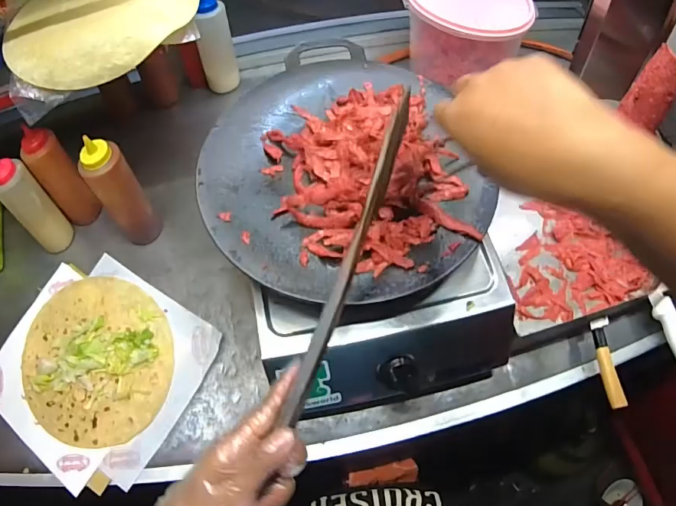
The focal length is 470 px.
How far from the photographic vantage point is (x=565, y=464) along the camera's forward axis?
49.63 inches

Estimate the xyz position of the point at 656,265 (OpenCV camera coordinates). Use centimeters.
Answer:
(18.4, 1.0, 22.8)

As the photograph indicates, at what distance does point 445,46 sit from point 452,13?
0.306 ft

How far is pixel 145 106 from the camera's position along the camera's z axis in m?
0.78

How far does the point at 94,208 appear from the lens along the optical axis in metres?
0.67

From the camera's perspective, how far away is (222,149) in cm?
53.2

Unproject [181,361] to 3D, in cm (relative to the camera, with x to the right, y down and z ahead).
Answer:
(-20.0, 14.1, 57.5)

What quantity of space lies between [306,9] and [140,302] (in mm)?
702

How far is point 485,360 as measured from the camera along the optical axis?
0.52 m

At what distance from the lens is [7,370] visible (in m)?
0.56

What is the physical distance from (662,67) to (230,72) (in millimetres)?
683

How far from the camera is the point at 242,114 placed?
55.9 cm

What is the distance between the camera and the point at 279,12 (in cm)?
93.6

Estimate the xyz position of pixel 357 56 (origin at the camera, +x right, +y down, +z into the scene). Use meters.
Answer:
(0.028, -0.266, 0.601)

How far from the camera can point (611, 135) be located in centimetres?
21.6
